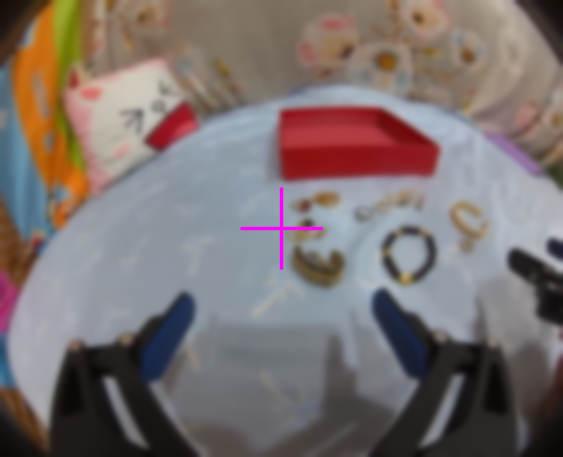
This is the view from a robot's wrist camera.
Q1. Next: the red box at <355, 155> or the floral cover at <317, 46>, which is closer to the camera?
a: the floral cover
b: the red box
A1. b: the red box

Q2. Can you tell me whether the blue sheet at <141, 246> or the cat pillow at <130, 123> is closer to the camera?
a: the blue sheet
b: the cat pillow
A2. a: the blue sheet

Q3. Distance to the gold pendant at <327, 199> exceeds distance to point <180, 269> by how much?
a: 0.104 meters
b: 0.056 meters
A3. b: 0.056 meters

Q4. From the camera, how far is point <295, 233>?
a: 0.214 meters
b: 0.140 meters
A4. a: 0.214 meters

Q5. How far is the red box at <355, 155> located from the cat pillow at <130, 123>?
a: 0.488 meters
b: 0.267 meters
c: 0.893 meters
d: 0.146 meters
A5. a: 0.488 meters

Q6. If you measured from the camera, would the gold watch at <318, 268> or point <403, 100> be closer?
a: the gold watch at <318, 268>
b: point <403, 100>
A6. a: the gold watch at <318, 268>

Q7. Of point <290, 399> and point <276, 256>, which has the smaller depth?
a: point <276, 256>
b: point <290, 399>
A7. b: point <290, 399>

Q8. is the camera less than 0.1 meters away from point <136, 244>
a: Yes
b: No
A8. b: No

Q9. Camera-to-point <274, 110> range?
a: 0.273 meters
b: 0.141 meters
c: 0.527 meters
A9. c: 0.527 meters

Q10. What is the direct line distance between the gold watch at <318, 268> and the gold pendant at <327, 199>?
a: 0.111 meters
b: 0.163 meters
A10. a: 0.111 meters

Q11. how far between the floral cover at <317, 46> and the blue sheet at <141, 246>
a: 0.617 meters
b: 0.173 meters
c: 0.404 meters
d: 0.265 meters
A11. a: 0.617 meters

